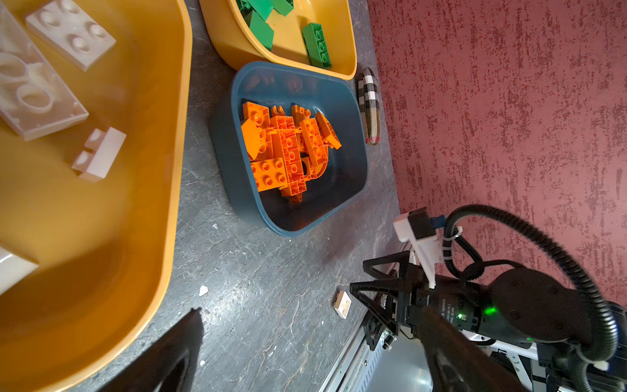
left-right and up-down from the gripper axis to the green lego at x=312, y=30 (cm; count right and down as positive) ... (0.3, -14.8)
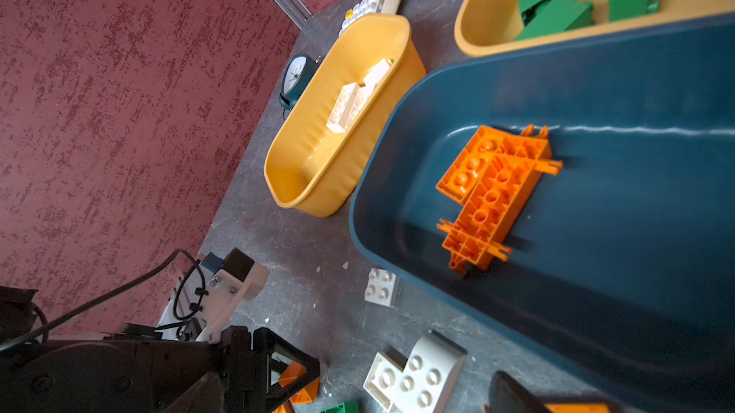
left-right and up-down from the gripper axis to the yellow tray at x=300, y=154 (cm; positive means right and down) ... (-8.5, -0.4)
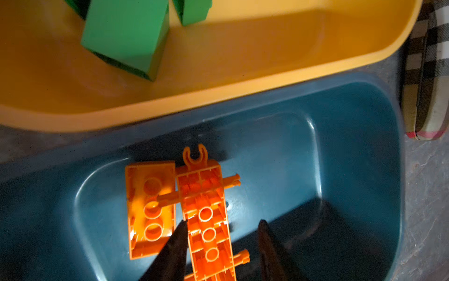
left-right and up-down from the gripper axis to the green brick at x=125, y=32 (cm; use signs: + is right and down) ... (-5.0, -9.7)
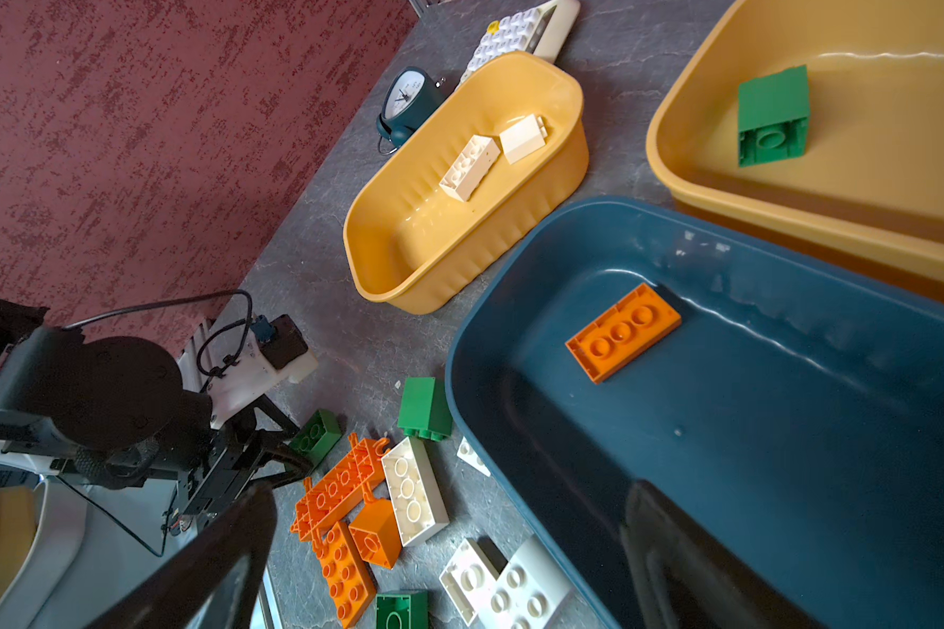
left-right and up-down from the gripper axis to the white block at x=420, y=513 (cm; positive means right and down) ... (-1.9, 15.4)
